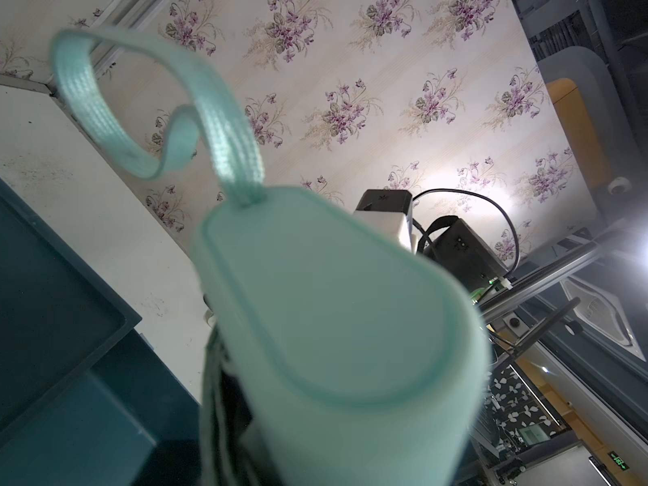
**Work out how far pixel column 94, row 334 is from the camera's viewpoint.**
0.20 m

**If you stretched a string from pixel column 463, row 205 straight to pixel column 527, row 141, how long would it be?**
0.22 m

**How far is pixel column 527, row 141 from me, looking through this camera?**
0.70 m

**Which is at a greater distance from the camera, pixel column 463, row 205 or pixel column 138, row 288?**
pixel column 463, row 205

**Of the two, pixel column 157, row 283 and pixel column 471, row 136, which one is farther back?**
pixel column 471, row 136

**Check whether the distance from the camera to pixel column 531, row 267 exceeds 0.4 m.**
yes

